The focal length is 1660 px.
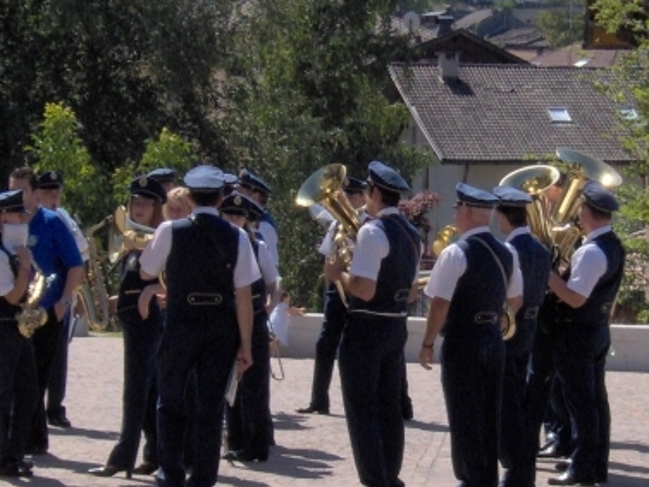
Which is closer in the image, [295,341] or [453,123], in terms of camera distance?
[295,341]

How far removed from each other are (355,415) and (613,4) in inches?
608

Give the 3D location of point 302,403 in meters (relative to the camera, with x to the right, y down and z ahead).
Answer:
(-0.19, 1.40, 14.48)

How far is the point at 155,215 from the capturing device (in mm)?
10375

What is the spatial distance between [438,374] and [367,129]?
24.1 meters

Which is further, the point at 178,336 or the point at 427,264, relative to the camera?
the point at 427,264

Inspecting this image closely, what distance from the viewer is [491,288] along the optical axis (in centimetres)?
925

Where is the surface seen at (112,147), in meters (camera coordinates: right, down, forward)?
(-4.58, -2.09, 35.88)

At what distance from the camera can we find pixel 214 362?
9.10 meters

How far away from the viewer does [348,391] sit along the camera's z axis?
912 cm

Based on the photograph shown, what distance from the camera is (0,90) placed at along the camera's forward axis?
3595cm

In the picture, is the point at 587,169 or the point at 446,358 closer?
the point at 446,358

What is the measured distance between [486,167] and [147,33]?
20.2 metres

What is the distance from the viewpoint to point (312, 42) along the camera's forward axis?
4070 centimetres

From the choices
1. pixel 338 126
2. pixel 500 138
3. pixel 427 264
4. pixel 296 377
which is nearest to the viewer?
pixel 296 377

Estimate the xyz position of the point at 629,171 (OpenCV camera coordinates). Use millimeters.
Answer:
(4335, -1028, 23435)

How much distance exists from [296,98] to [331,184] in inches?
1103

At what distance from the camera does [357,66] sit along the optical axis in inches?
1624

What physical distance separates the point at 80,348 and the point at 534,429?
9387mm

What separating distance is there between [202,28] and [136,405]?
2536 centimetres

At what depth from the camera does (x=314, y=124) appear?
1534 inches

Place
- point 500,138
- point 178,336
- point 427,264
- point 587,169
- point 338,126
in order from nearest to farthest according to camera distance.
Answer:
1. point 178,336
2. point 587,169
3. point 427,264
4. point 338,126
5. point 500,138

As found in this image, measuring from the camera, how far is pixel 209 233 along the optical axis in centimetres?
901
